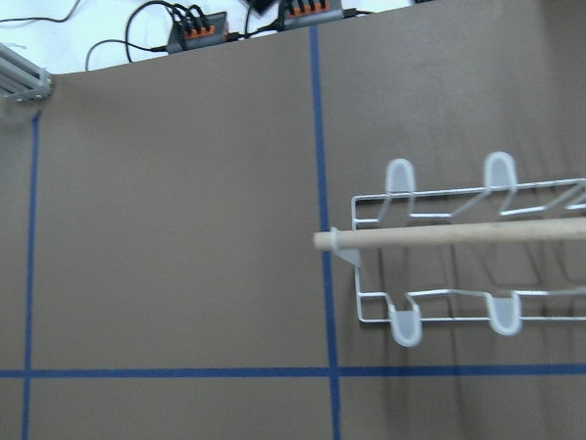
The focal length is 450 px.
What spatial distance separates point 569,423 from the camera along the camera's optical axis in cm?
40.6

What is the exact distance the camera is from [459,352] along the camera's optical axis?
0.453 m

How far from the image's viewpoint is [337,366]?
0.491 meters

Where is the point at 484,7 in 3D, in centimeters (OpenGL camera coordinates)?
(23.1, 25.6, -54.8)

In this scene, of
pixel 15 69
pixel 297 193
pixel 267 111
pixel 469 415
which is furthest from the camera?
pixel 15 69

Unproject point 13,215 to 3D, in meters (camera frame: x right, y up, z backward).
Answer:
(-0.457, 0.008, -0.733)

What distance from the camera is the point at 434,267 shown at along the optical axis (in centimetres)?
48.3

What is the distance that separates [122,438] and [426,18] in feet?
2.122

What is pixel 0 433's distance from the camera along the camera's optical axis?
62.7 centimetres

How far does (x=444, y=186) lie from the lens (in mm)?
503

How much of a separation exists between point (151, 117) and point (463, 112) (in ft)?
1.437

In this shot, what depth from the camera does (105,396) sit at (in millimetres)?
583

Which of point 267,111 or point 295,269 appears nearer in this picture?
point 295,269

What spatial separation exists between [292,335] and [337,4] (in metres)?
0.503

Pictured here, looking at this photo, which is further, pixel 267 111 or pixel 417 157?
pixel 267 111

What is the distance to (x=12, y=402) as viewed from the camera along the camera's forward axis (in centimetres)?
63.5

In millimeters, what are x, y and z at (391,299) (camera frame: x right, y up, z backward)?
(106, -86, -490)

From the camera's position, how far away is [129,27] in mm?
870

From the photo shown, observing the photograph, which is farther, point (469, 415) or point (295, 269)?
point (295, 269)

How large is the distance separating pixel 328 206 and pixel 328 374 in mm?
192

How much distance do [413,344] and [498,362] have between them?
81 millimetres

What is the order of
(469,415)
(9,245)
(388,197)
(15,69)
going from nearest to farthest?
(469,415) → (388,197) → (15,69) → (9,245)

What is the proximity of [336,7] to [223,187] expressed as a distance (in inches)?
13.36
